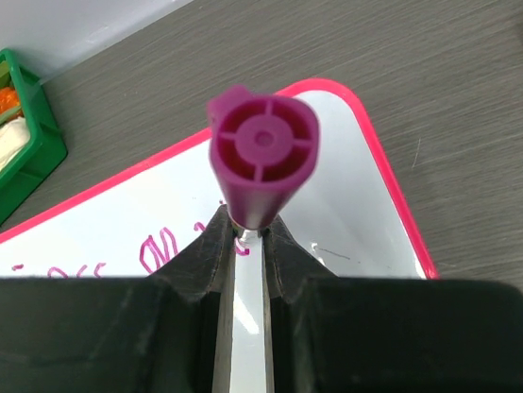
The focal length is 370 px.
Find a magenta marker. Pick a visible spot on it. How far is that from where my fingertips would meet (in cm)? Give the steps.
Where the fingertips would meet: pixel (249, 218), depth: about 14.9 cm
Magenta marker: pixel (266, 135), depth: about 5.5 cm
Ahead = object depth - fingertip depth = 5.5 - 14.9 = -9.4 cm
Right of the fingertips: about 0.4 cm
Down from the fingertips: about -2.4 cm
Distance = sqrt(ahead^2 + right^2 + down^2) = sqrt((-9.4)^2 + 0.4^2 + (-2.4)^2) = 9.7 cm
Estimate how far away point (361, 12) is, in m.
0.386
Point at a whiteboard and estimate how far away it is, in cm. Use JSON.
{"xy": [124, 228], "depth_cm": 21.7}
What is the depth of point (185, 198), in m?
0.204
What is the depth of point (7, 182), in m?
0.498
